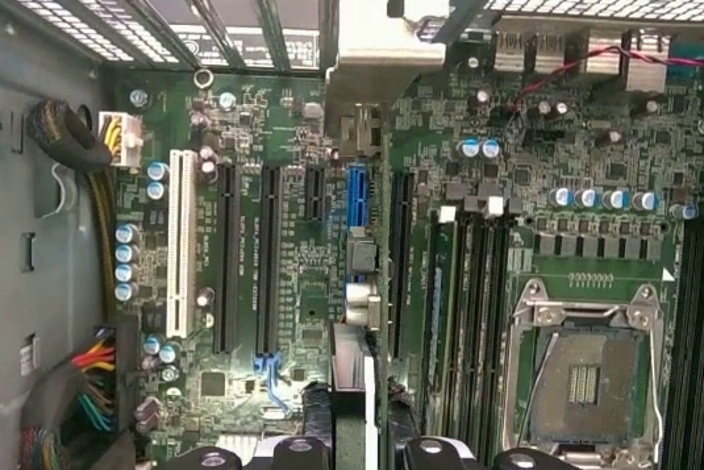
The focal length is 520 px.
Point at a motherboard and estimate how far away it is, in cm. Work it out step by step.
Location: (534, 221)
Edge pixels: (119, 249), (685, 266)
Size in the image = √((685 − 119)² + (266 − 249)²) = 566 px
Real size ≈ 27.2 cm
Distance from the camera = focal length × real size / size in the image = 520 × 27.2 / 566 = 25.0 cm
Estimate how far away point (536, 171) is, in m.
0.247
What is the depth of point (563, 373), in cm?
25.3
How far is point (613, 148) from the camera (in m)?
0.246
